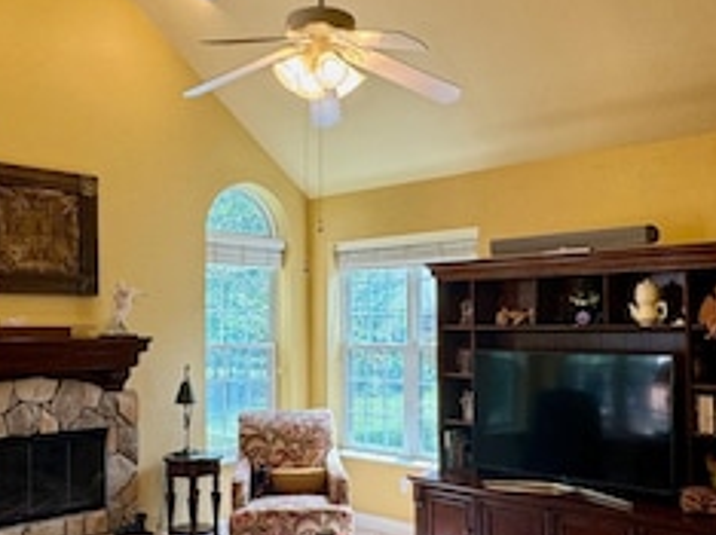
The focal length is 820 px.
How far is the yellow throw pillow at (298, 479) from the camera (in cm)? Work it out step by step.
Edge pixels: (266, 481), (329, 481)
True span: about 41.2 cm
Span in the image = 329 - 266 = 63 px
Distance from the camera = focal length * true span / span in the image = 820 * 41.2 / 63 = 536.3 cm
